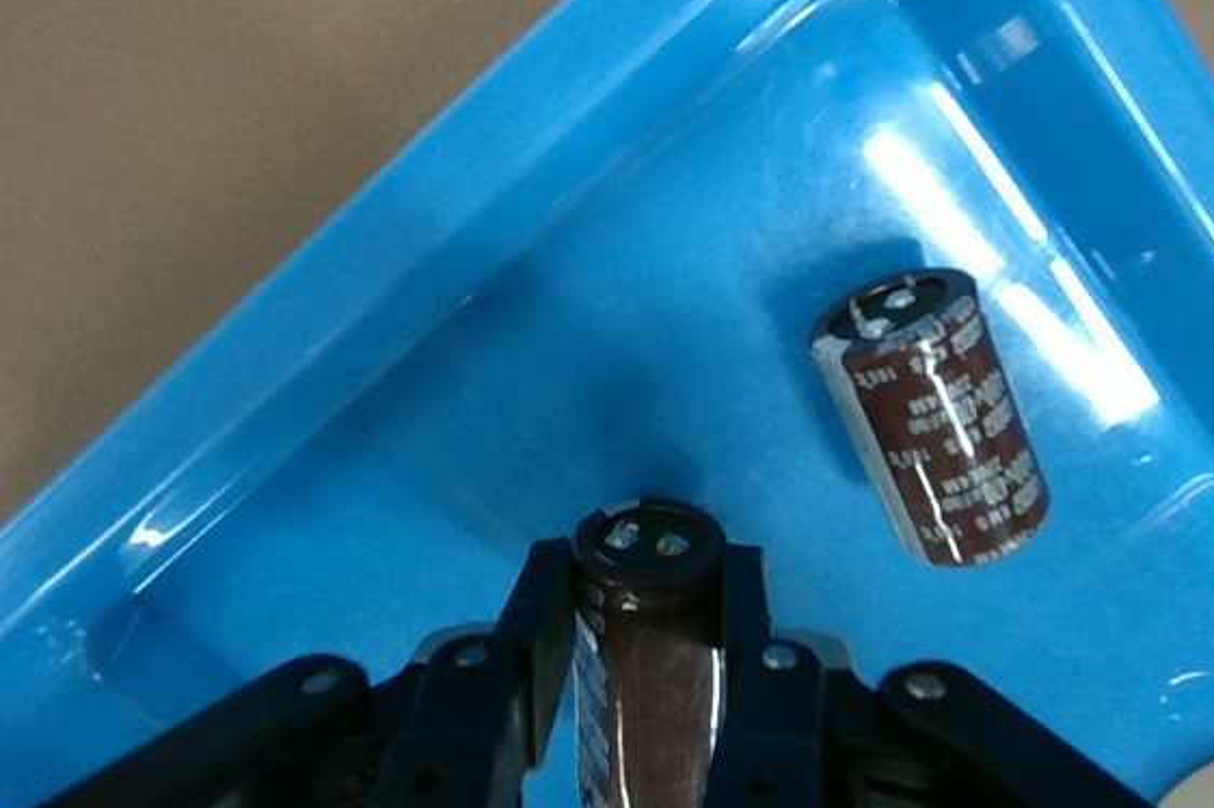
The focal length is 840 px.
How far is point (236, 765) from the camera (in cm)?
9.5
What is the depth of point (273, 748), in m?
0.10
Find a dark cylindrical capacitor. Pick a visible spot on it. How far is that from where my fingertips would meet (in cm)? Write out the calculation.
Where the fingertips would meet: at (645, 621), depth ≈ 16.4 cm
Dark cylindrical capacitor: at (904, 348), depth ≈ 13.5 cm
Ahead = object depth − fingertip depth = 13.5 − 16.4 = -2.9 cm
Right of the fingertips ≈ 4.4 cm
Down from the fingertips ≈ -5.5 cm
Distance = √(ahead² + right² + down²) = √((-2.9)² + 4.4² + (-5.5)²) = 7.6 cm
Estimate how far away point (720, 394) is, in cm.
16.4
